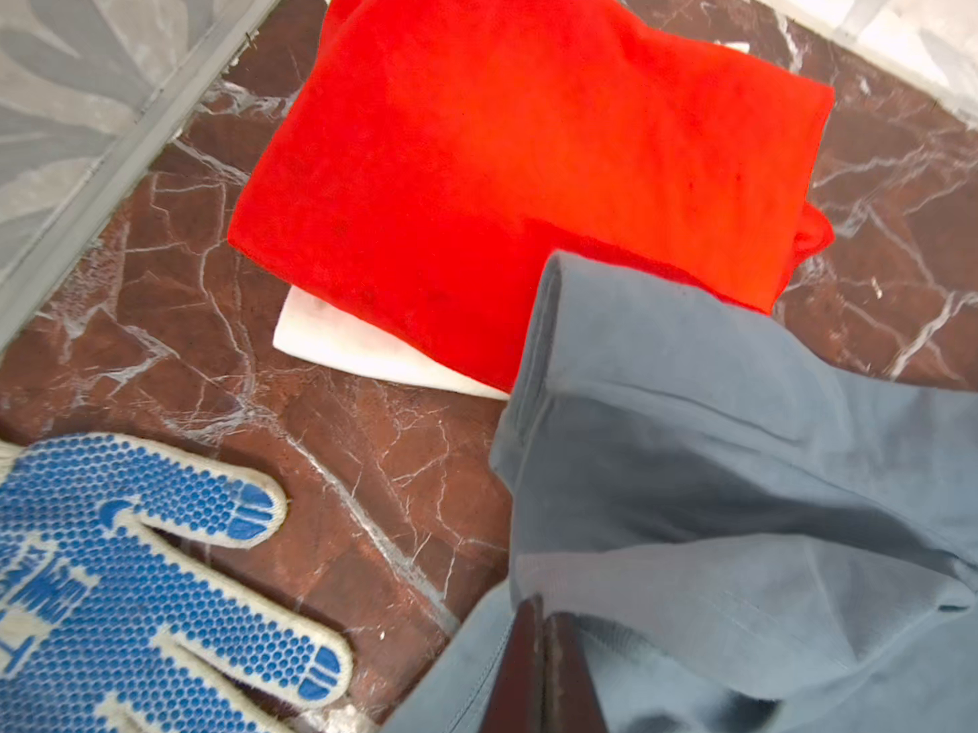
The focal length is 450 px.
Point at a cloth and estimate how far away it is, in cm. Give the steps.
Location: (503, 127)
Opposite edges: (309, 78), (779, 292)
Apparent size = √((779 − 309)² + (292 − 78)²) = 516 px
True size ≈ 23.5 cm
Depth = focal length × true size ÷ apparent size = 450 × 23.5 ÷ 516 = 20.5 cm
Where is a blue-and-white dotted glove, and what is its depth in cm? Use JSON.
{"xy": [74, 635], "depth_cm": 18.4}
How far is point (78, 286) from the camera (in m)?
0.22
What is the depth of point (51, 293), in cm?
21.7
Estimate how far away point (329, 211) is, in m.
0.19
